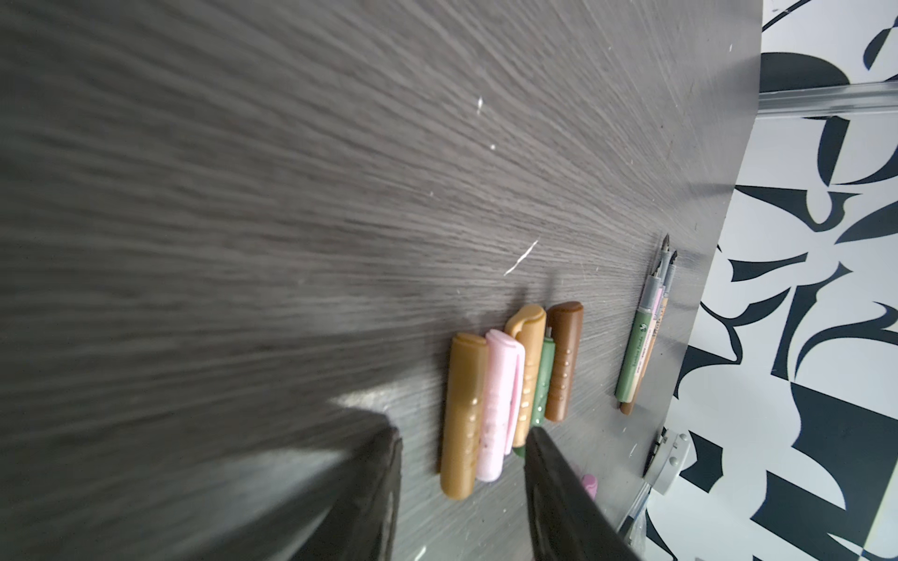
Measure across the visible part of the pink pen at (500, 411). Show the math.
True span ≈ 5.8 cm
Endpoints: (496, 479), (506, 334)
Span in pixels = √((506 − 496)² + (479 − 334)²) = 145 px
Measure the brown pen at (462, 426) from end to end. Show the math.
True span ≈ 5.8 cm
Endpoints: (456, 499), (470, 334)
Span in pixels = √((470 − 456)² + (499 − 334)²) = 166 px
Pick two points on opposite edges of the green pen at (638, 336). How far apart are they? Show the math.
True span ≈ 11.5 cm
Endpoints: (622, 402), (655, 270)
Span in pixels = √((655 − 622)² + (402 − 270)²) = 136 px
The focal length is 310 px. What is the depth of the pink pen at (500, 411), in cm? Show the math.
Distance = focal length × true span / span in pixels = 310 × 5.8 / 145 = 12.4 cm
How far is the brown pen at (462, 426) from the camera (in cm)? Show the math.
Distance = focal length × true span / span in pixels = 310 × 5.8 / 166 = 10.8 cm
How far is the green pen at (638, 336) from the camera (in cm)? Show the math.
Distance = focal length × true span / span in pixels = 310 × 11.5 / 136 = 26.2 cm
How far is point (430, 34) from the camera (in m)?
0.076
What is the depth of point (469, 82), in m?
0.088
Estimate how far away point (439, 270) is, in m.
0.095
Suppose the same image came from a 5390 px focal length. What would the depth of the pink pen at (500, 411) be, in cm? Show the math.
Distance = focal length × true span / span in pixels = 5390 × 5.8 / 145 = 215.6 cm
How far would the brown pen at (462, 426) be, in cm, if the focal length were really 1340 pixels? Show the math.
Distance = focal length × true span / span in pixels = 1340 × 5.8 / 166 = 46.8 cm
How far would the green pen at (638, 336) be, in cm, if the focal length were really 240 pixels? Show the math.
Distance = focal length × true span / span in pixels = 240 × 11.5 / 136 = 20.3 cm
